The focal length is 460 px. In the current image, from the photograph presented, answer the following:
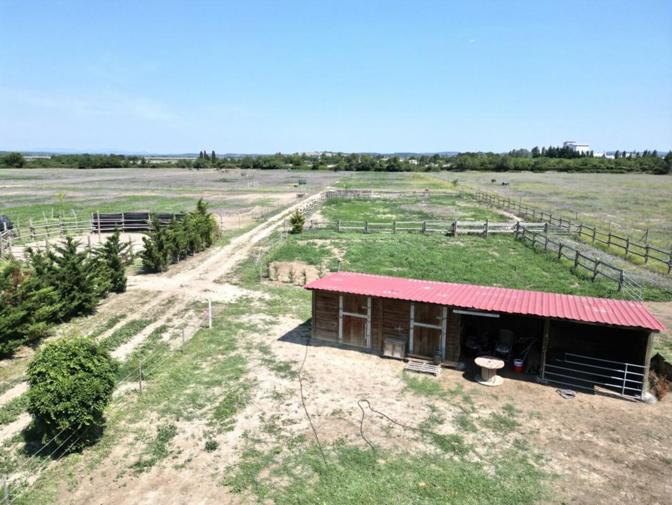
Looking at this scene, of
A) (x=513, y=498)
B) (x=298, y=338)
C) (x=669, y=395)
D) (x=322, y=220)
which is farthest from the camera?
(x=322, y=220)

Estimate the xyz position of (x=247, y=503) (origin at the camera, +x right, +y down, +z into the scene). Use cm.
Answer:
(-169, 476, 884)

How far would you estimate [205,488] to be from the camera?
30.5ft

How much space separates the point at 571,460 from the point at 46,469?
11290mm

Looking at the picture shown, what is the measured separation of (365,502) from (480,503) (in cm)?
217

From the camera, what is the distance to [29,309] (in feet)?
53.4

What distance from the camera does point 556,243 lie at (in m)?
29.8

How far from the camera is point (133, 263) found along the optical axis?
27594 millimetres

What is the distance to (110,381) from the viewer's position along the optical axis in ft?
36.3

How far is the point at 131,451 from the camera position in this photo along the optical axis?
1051cm

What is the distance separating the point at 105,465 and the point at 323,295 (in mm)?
8751

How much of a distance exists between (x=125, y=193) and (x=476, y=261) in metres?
61.7

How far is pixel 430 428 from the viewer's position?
37.6 feet

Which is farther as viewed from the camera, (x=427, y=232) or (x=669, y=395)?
(x=427, y=232)

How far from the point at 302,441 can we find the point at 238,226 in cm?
3328

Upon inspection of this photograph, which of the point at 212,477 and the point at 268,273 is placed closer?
the point at 212,477

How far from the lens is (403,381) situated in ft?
46.2

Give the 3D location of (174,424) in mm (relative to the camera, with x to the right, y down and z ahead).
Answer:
(-4005, 4277, 11547)

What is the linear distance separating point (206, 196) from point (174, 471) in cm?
6373

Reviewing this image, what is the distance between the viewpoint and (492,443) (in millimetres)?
10820

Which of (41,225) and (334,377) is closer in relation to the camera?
(334,377)

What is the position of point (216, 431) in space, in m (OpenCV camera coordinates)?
(-2.89, 4.32, 11.25)

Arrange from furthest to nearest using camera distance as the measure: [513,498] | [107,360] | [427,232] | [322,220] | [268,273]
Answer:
[322,220] > [427,232] > [268,273] > [107,360] > [513,498]
